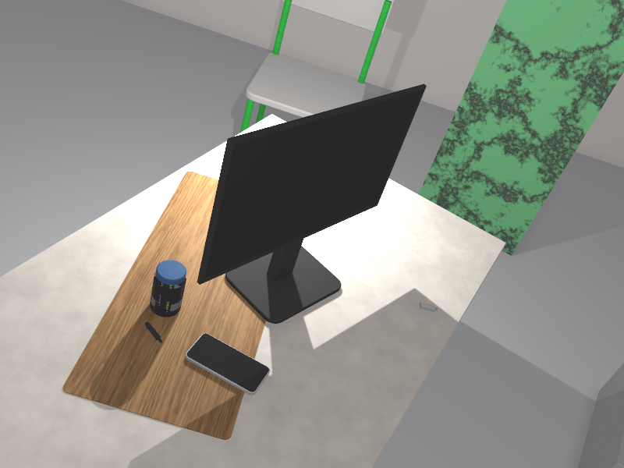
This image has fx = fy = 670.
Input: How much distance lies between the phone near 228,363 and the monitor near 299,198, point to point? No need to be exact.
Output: 1 foot
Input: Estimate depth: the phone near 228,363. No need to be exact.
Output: 4 feet
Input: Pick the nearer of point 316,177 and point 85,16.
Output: point 316,177
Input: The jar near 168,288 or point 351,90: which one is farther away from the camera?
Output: point 351,90
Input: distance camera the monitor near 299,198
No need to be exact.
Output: 4 feet
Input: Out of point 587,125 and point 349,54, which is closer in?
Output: point 587,125
